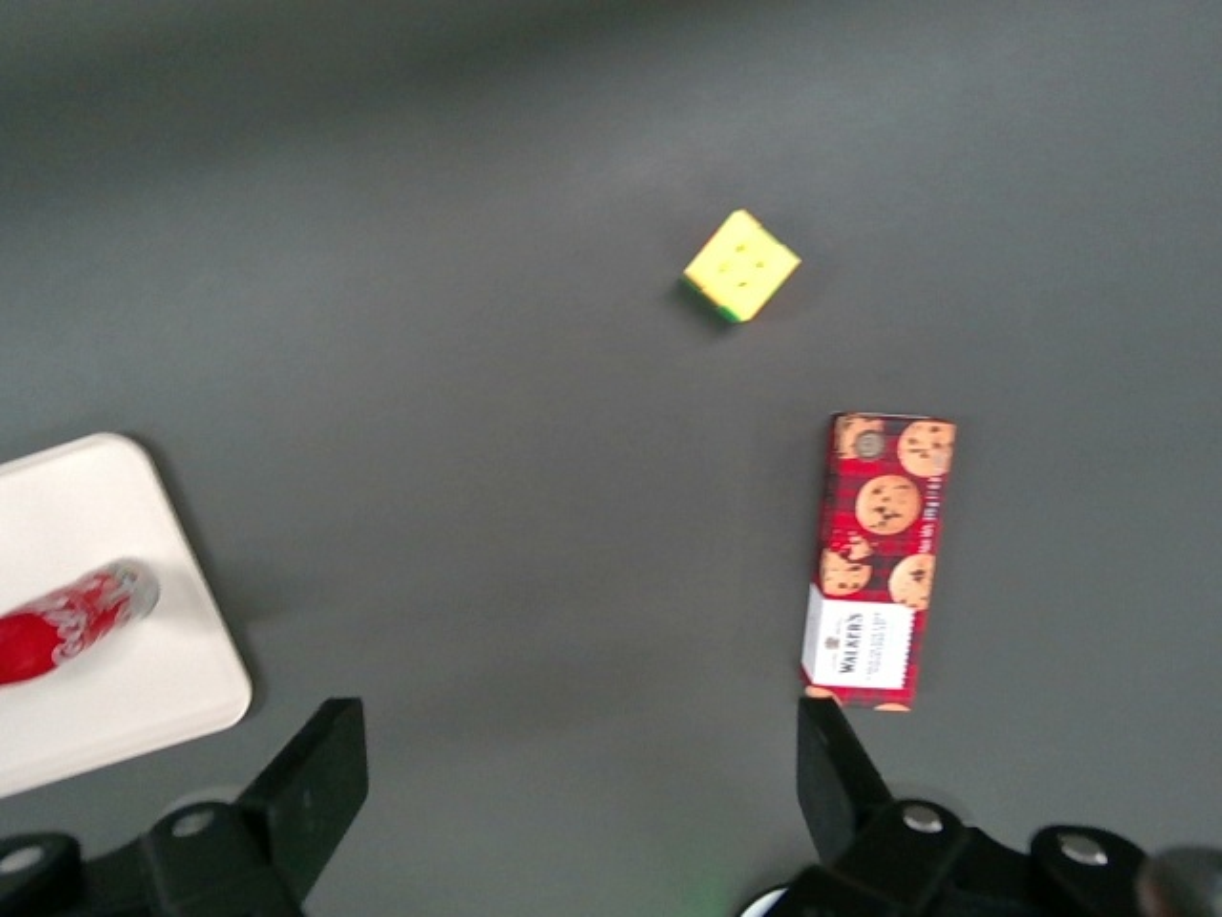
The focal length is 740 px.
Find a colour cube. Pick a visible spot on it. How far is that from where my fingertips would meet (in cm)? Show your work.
Where the fingertips would meet: pixel (573, 712), depth ~ 15.5 cm
Colour cube: pixel (741, 268), depth ~ 51.6 cm
Ahead = object depth - fingertip depth = 51.6 - 15.5 = 36.1 cm
Right of the fingertips ~ 9.5 cm
Down from the fingertips ~ -18.7 cm
Straight-line distance = sqrt(ahead**2 + right**2 + down**2) = sqrt(36.1**2 + 9.5**2 + (-18.7)**2) = 41.8 cm
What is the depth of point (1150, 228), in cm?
57.0
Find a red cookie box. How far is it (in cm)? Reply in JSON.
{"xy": [883, 560], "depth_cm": 57.5}
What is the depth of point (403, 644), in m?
0.63
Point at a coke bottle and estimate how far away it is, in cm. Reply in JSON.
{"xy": [67, 623], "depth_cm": 51.5}
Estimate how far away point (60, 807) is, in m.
0.65
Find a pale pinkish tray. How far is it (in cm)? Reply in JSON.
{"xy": [107, 709], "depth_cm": 63.3}
